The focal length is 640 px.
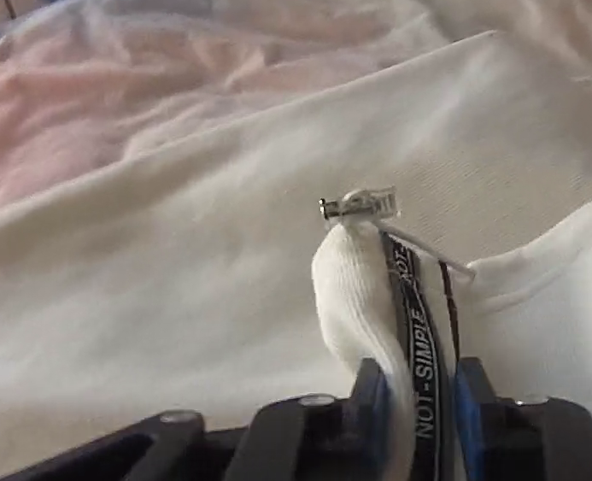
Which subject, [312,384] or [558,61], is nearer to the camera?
[312,384]

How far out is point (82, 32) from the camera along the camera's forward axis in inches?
15.40

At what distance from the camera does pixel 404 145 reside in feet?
0.820

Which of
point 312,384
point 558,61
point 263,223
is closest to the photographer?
point 312,384

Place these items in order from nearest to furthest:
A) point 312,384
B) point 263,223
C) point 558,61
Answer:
point 312,384 → point 263,223 → point 558,61

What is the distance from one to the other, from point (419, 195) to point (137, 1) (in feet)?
0.898

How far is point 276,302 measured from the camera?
0.227 metres

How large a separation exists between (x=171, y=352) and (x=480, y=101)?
0.518ft

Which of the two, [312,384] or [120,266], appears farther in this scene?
[120,266]

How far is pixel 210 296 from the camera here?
0.235 m

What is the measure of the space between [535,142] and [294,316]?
0.367 feet

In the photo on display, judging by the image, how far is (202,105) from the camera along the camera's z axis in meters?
0.325

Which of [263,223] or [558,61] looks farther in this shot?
[558,61]

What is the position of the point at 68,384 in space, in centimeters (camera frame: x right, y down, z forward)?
(-8.1, 5.0, 21.1)

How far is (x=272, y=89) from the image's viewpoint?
32.6 cm

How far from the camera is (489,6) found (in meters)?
0.364

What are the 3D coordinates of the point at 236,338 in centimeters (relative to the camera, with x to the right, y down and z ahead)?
(-2.1, 3.4, 21.9)

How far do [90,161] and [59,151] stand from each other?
1.01 inches

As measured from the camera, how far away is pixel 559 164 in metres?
0.220

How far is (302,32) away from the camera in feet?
1.198

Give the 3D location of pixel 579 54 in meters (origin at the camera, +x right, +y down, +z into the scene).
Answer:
(0.156, -0.106, 0.321)

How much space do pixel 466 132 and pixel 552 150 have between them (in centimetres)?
3.5

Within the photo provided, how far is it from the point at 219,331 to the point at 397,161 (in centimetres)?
9.5
